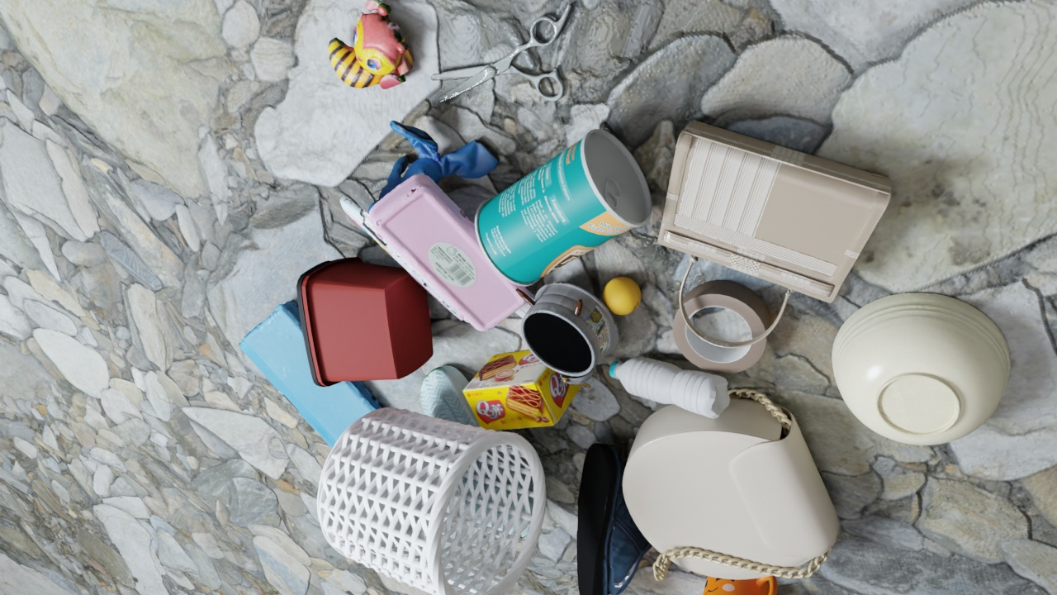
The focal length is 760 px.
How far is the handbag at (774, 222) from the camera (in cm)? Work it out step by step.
Opposite edges: (668, 181), (868, 240)
Actual size ≈ 19.1 cm
Size in the image = √((868 − 668)² + (240 − 181)²) = 209 px
Distance = focal length × actual size ÷ size in the image = 760 × 19.1 ÷ 209 = 69.5 cm
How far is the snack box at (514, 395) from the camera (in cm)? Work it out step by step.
Opposite edges: (463, 389), (580, 389)
Actual size ≈ 13.7 cm
Size in the image = 580 − 463 = 117 px
Distance = focal length × actual size ÷ size in the image = 760 × 13.7 ÷ 117 = 89.0 cm
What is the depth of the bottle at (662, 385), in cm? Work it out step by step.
Opposite edges: (610, 366), (729, 401)
Actual size ≈ 13.3 cm
Size in the image = √((729 − 610)² + (401 − 366)²) = 124 px
Distance = focal length × actual size ÷ size in the image = 760 × 13.3 ÷ 124 = 81.5 cm
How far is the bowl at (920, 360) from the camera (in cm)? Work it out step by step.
Opposite edges: (832, 369), (1010, 369)
Actual size ≈ 16.3 cm
Size in the image = 1010 − 832 = 178 px
Distance = focal length × actual size ÷ size in the image = 760 × 16.3 ÷ 178 = 69.6 cm
